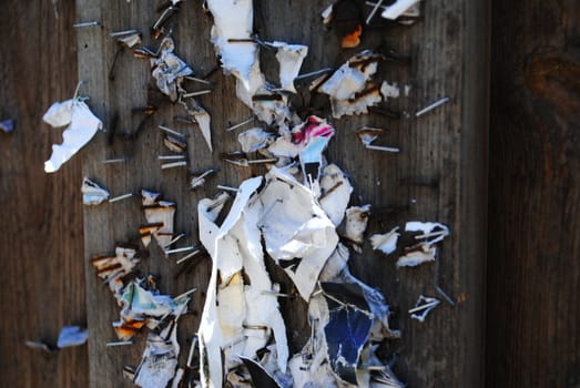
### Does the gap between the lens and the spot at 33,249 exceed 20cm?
yes

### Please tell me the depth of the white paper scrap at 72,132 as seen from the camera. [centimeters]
37.2cm from the camera.

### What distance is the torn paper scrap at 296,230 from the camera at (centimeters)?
Estimated at 32.9cm.

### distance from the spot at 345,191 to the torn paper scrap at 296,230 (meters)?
Somewhere around 0.022m.

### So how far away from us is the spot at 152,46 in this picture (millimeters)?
That's 357mm.

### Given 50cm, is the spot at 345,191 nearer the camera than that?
yes

